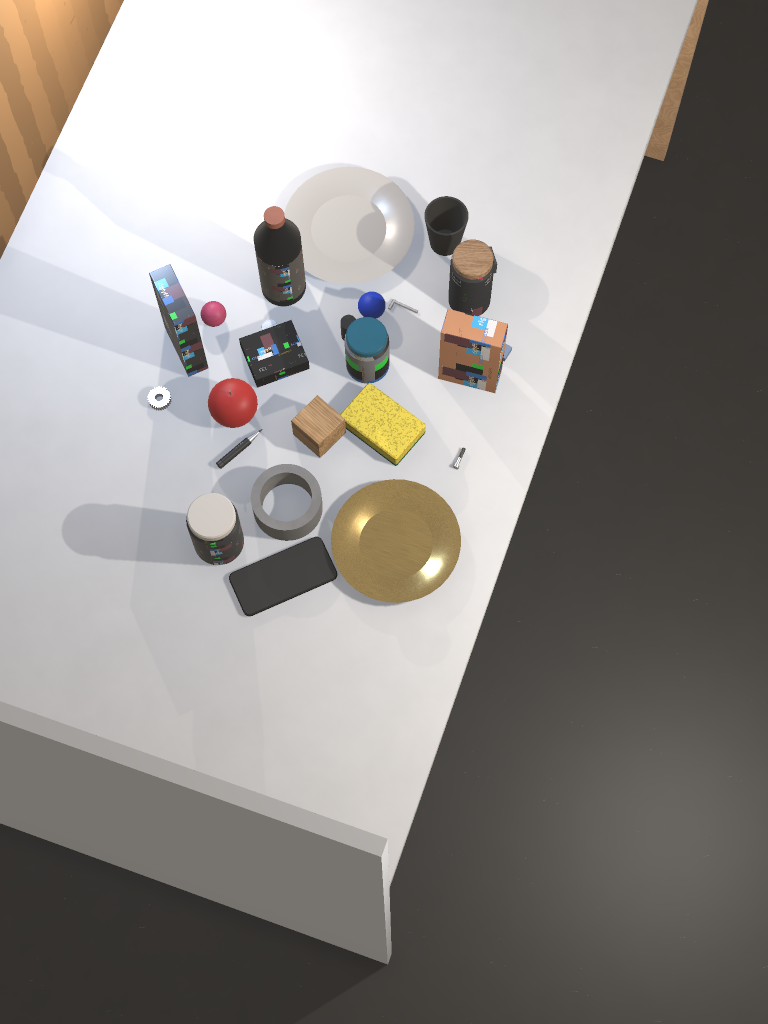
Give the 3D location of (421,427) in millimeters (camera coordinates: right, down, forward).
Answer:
(56, -126, 2575)

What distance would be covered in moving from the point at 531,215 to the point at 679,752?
1051mm

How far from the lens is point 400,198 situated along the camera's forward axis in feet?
8.93

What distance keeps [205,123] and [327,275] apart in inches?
13.60

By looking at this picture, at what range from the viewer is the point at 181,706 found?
8.099 feet

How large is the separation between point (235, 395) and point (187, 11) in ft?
2.40

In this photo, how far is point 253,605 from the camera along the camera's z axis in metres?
2.51

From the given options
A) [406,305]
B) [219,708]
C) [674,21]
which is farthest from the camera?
[674,21]

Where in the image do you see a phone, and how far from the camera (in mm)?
(283, 576), 2524 mm

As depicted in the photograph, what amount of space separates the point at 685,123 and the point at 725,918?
162.1 centimetres

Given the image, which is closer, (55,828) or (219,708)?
(219,708)

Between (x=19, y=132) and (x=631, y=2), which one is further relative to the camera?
(x=631, y=2)

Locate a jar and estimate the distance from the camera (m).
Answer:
(471,277), 2.541 m

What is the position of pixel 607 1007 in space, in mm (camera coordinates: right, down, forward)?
(389, 863, 3012)

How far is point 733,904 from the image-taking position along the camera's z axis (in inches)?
120.81

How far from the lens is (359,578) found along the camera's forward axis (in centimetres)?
251.6

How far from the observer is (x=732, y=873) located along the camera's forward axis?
3.09 metres

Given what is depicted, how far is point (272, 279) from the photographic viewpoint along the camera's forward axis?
2596 millimetres

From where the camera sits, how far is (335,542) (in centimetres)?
253.1
